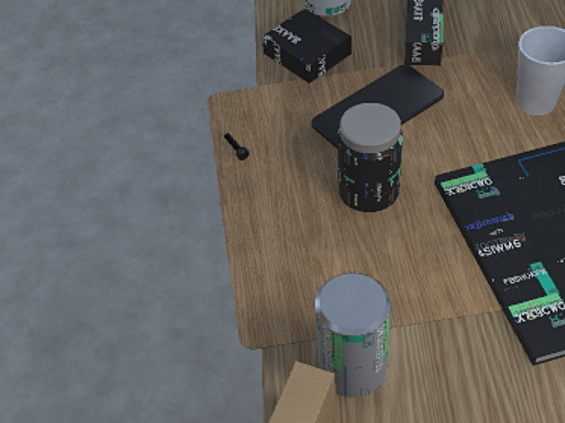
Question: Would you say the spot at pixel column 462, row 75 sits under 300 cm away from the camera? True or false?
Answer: True

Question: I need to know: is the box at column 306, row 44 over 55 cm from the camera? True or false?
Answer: True

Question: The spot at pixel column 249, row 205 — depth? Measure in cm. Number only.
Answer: 99.1

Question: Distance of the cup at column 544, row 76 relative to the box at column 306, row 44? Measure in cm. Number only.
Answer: 29.8

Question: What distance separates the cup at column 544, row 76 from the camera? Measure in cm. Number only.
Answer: 99.5

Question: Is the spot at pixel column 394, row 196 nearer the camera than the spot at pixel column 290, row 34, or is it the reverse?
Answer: spot at pixel column 394, row 196

